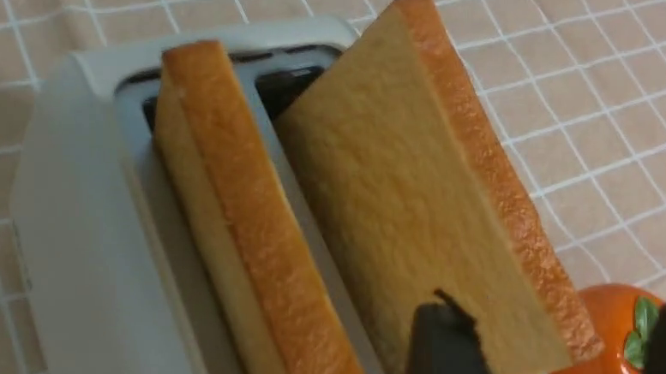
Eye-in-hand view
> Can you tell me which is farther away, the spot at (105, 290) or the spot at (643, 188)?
Checking the spot at (105, 290) against the spot at (643, 188), the farther from the camera turns out to be the spot at (643, 188).
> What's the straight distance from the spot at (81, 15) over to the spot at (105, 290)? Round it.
Measured in 3D, the distance from the spot at (81, 15) to the spot at (105, 290) is 27 centimetres.
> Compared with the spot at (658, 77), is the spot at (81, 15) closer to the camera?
yes
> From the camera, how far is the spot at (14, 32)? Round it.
The image puts the spot at (14, 32) at a depth of 41 centimetres.
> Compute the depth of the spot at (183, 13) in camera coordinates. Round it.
The z-distance from the camera to the spot at (183, 13) is 49 centimetres.
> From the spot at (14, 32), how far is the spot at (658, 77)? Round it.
A string stretched from the spot at (14, 32) to the spot at (658, 77) would measure 51 centimetres.
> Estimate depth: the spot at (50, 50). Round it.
The estimated depth of the spot at (50, 50) from the camera is 42 centimetres.
